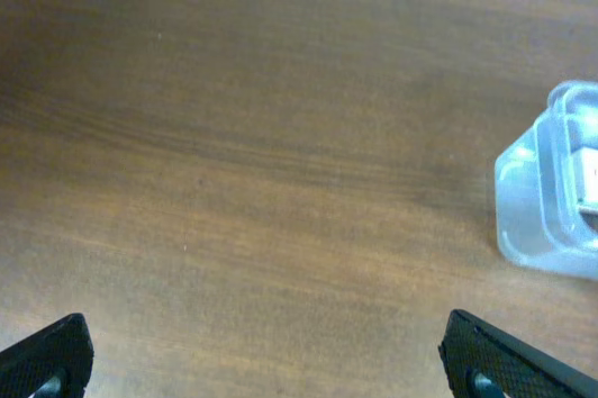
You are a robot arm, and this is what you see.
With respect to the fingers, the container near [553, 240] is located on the right.
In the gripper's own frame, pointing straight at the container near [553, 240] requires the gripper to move down.
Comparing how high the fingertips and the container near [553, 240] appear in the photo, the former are lower.
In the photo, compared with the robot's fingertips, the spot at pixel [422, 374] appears lower.
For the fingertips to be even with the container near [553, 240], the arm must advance 156 millimeters.
